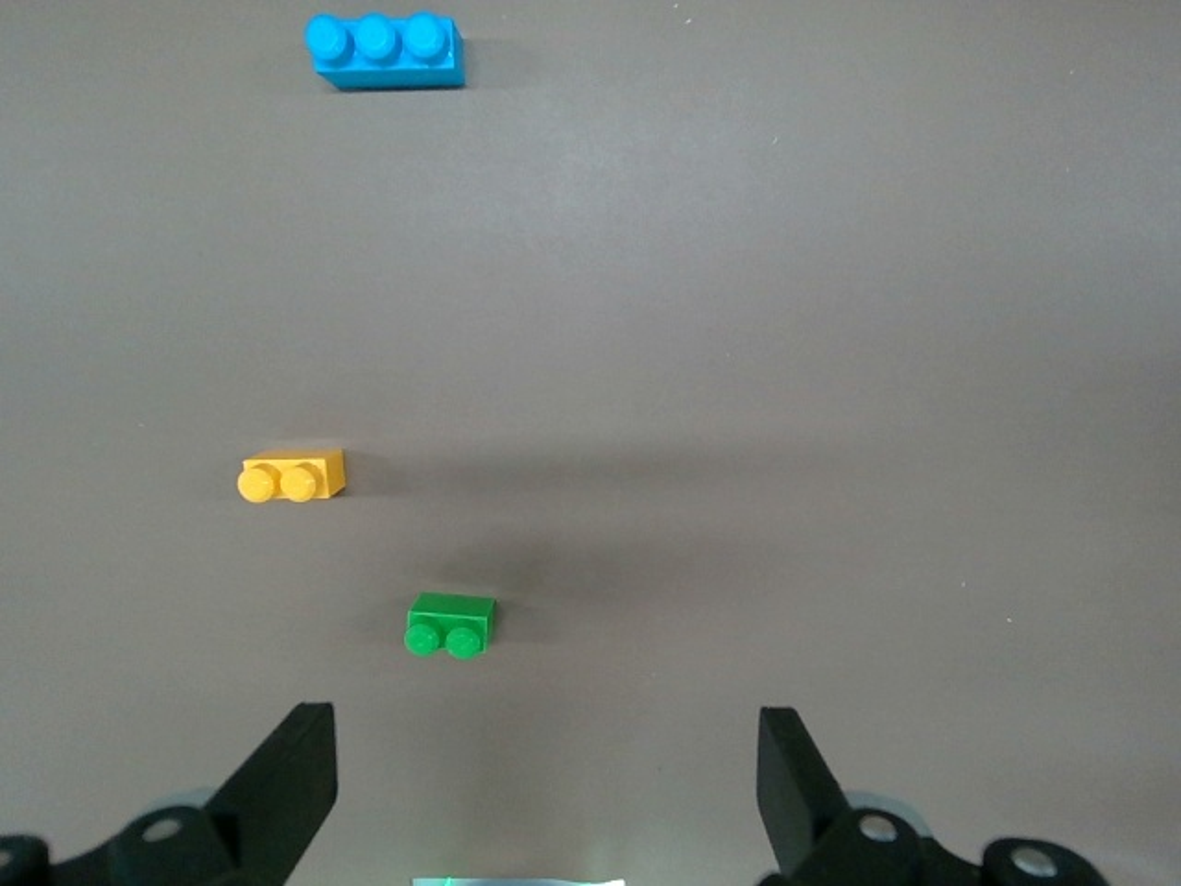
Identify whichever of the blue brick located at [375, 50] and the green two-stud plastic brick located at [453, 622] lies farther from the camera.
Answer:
green two-stud plastic brick
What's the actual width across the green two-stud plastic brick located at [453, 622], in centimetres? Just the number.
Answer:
6.5
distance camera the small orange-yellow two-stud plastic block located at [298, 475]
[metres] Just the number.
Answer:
0.521
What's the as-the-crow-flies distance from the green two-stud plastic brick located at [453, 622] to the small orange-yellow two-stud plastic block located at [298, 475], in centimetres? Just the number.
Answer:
16.1
